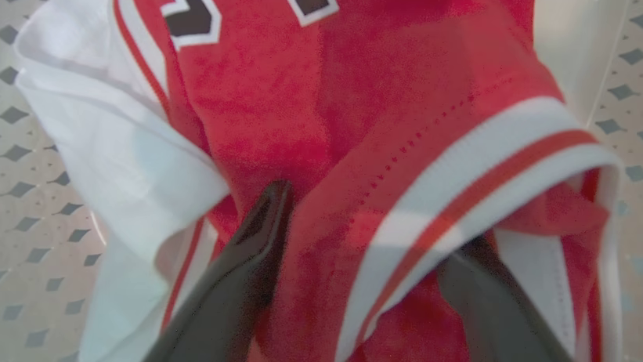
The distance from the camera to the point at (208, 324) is 68 millimeters.
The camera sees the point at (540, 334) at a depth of 62 millimeters.
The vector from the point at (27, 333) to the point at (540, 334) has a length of 134 millimeters.
